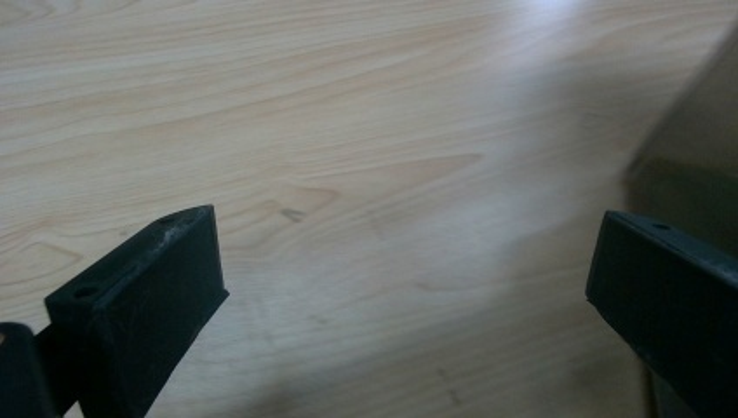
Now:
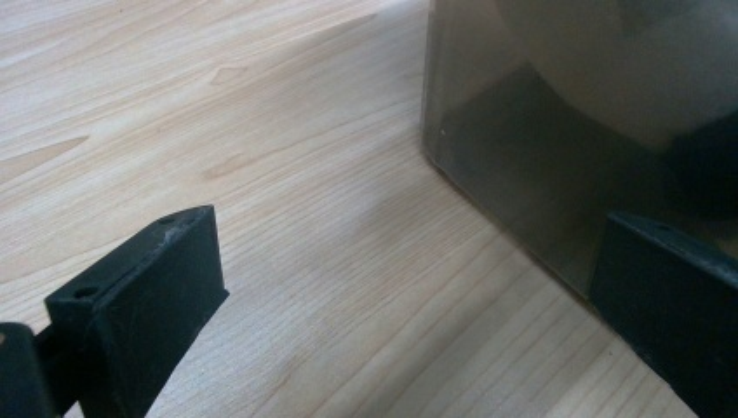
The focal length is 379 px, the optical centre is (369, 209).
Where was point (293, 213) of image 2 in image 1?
hidden
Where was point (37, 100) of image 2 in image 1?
[422, 106]
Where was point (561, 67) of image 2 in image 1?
out of view
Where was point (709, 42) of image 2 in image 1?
out of view
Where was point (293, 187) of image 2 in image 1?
hidden
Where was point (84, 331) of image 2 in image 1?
on the gripper
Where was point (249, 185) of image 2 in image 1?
hidden
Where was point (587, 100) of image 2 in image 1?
out of view
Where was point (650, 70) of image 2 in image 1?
out of view
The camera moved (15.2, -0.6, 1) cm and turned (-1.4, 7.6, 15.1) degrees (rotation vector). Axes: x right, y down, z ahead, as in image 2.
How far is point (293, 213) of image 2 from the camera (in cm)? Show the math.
Match in image 1: hidden, so can't triangulate
Depth by eye ≈ 15.9 cm
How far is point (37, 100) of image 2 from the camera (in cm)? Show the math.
Match in image 1: (422, 106)
Lens distortion: small
With the camera's turn undone = (422, 106) rotated by (1.4, -7.6, -15.1) degrees = (342, 93)
Shift in x = 342 − 37 = 305 px
Pixels from centre = 342 − 369 = -27 px
Depth = (focal length × move right − pixels from centre × move ahead) / shift = (379 × 15.2 − (-27) × 1) / 305 = (5760.8 − (-27)) / 305 = 5787.8 / 305 = 19.0 cm
